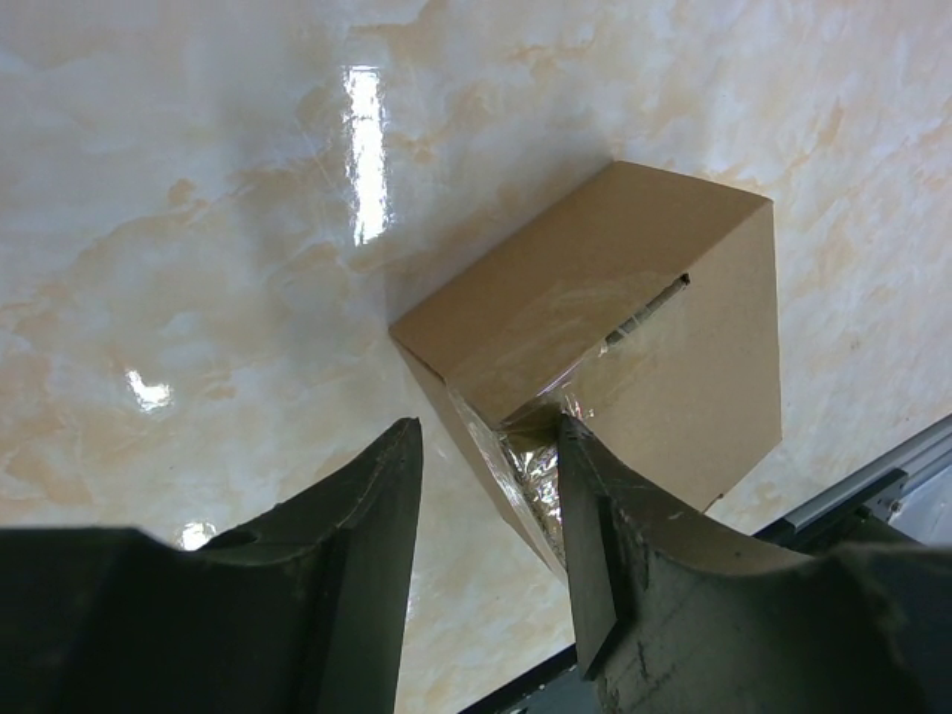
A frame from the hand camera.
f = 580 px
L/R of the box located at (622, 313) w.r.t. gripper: right
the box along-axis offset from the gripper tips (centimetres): 2
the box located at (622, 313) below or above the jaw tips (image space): above
